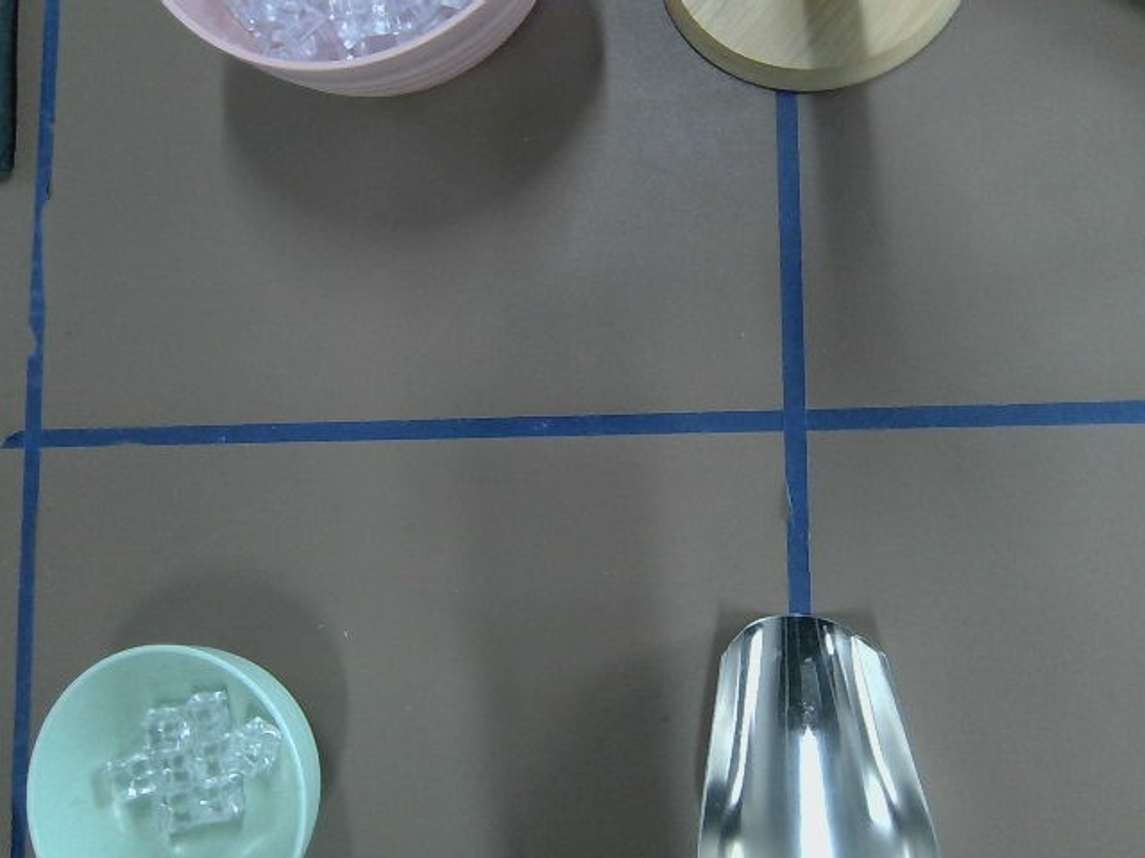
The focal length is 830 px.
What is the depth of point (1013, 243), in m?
0.38
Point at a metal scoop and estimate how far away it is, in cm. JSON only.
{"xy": [813, 778], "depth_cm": 35.0}
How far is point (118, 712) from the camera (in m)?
0.41
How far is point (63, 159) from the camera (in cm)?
45.7
